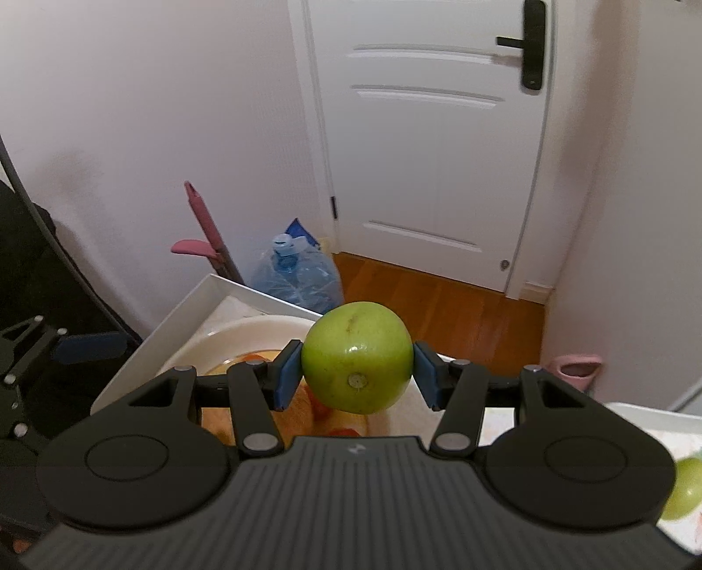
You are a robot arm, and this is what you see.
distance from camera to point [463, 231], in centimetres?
117.1 centimetres
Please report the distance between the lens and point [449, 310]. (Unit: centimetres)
125.6 centimetres
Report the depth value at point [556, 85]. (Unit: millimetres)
673 millimetres
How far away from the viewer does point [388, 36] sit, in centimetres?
80.6 centimetres
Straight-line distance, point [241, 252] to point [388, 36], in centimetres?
83.3 centimetres
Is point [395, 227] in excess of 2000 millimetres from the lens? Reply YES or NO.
NO
